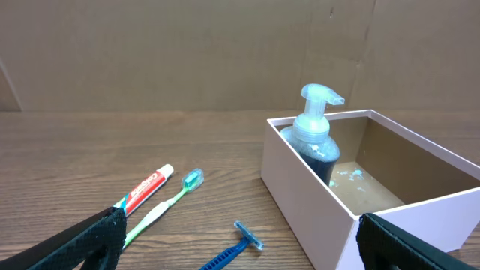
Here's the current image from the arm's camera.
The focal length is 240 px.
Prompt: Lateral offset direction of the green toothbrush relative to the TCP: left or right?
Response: Left

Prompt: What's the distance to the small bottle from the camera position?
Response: 28.2 cm

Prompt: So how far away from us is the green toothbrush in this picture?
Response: 35.1 cm

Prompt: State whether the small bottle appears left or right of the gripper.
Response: Right

